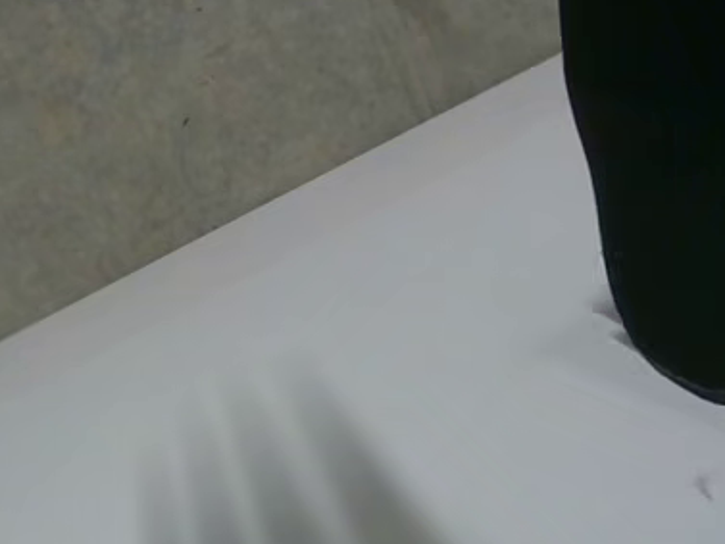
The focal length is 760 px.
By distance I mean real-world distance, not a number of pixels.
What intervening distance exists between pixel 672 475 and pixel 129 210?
1.745ft

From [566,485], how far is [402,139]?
0.49 m

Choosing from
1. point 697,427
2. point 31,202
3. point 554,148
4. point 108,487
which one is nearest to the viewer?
point 697,427

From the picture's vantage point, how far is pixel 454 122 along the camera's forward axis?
2.230ft

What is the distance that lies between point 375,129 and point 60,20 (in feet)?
0.97

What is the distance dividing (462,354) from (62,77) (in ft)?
1.48

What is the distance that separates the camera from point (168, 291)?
0.58 metres

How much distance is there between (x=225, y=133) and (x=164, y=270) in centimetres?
13.5

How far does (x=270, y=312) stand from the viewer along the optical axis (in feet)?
1.52

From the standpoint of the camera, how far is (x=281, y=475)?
304 millimetres

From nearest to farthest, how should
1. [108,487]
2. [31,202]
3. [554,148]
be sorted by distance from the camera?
1. [108,487]
2. [554,148]
3. [31,202]

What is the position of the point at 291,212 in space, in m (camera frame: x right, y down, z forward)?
(-0.061, -0.051, 0.633)

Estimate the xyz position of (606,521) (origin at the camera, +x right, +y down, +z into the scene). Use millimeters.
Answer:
(68, 70, 222)

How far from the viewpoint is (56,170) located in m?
0.63

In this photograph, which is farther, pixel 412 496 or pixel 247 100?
pixel 247 100

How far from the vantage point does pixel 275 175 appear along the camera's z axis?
689 millimetres

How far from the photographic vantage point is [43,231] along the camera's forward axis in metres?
0.64

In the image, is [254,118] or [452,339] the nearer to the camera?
[452,339]

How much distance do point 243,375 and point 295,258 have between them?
5.94 inches

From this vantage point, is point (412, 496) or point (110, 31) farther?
point (110, 31)

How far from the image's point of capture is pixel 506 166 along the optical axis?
532 mm

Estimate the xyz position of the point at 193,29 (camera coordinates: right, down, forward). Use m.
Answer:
(-0.146, -0.210, 0.631)

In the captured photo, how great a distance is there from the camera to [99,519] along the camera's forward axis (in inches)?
12.87
